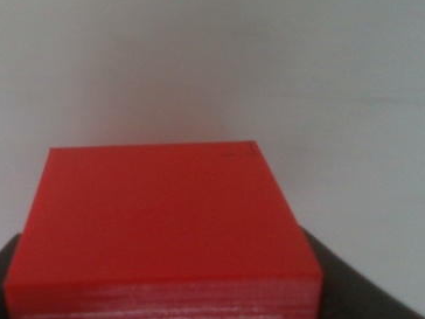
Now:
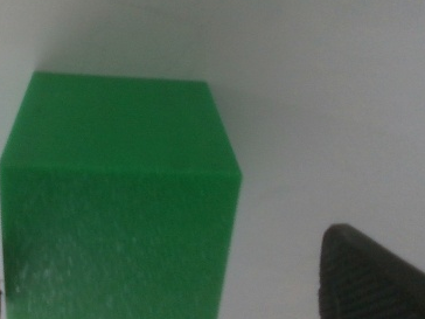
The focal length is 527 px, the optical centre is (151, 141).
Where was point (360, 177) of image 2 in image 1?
out of view
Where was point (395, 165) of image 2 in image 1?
out of view
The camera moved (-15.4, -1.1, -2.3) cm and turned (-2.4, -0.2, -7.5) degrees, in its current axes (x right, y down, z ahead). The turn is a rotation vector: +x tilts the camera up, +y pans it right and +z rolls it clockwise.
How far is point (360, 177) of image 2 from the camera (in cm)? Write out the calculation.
Match in image 1: out of view, so can't triangulate
Depth by eye ≈ 16.5 cm
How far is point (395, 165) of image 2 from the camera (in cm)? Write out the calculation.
Match in image 1: out of view, so can't triangulate
Depth by eye ≈ 16.4 cm
